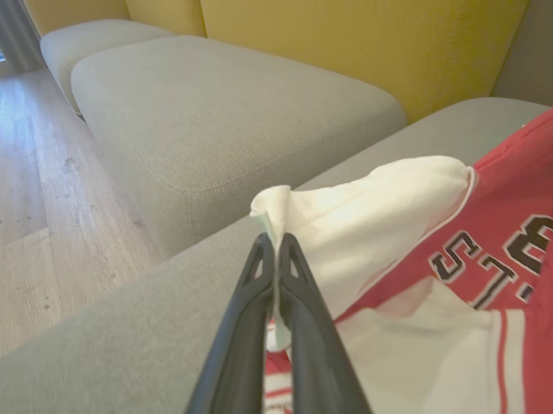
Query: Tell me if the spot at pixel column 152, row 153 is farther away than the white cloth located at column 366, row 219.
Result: yep
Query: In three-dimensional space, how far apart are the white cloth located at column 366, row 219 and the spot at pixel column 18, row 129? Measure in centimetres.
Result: Best guess: 198.5 cm.
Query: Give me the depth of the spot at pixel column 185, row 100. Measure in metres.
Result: Looks like 0.587 m.
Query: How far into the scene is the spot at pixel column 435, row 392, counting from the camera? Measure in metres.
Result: I'd estimate 0.150 m.
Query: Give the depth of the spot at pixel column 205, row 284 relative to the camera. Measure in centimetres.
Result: Its depth is about 23.8 cm.
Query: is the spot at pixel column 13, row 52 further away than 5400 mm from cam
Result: nope
